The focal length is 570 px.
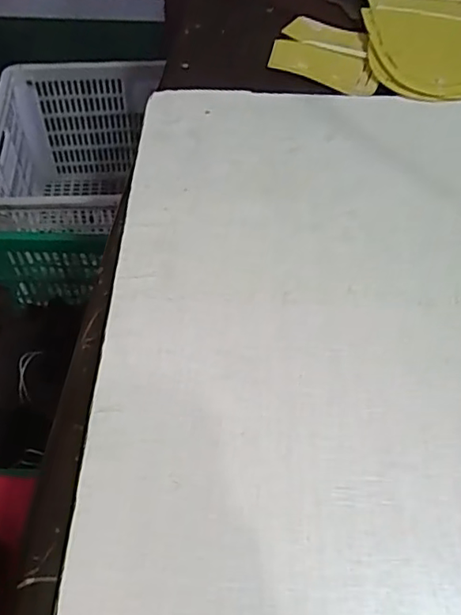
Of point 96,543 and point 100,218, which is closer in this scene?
point 96,543

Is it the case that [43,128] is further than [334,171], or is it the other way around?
[43,128]

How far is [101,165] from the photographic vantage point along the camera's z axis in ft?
4.799

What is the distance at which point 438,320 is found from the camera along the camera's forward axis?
0.993 ft

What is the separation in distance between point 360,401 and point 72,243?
2.559 feet

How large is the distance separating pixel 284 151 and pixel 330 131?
0.127 feet

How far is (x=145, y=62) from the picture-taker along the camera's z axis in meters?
1.276

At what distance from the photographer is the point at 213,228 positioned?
34.0 centimetres

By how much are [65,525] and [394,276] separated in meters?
0.210

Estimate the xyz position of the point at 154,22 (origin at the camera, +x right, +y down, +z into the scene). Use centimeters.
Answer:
(-26.5, -99.2, 201.0)

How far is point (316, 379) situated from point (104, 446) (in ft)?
0.344

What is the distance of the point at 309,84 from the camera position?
16.82 inches

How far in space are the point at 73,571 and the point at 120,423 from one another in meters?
0.064

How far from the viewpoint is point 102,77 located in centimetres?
126.2

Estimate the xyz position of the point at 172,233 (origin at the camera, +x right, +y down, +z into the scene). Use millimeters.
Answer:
(-34, -44, 337)

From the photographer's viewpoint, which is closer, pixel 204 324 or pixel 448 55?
pixel 204 324

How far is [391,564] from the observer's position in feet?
0.754

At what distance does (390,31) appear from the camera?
46.3cm

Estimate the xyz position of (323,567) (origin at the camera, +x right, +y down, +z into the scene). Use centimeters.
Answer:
(3.7, 10.3, 22.8)

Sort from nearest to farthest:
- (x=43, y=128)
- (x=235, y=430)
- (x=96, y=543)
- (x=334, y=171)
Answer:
(x=96, y=543), (x=235, y=430), (x=334, y=171), (x=43, y=128)

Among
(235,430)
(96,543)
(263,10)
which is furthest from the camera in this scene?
(263,10)

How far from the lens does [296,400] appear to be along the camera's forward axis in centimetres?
27.3

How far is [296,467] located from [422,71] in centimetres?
32.1
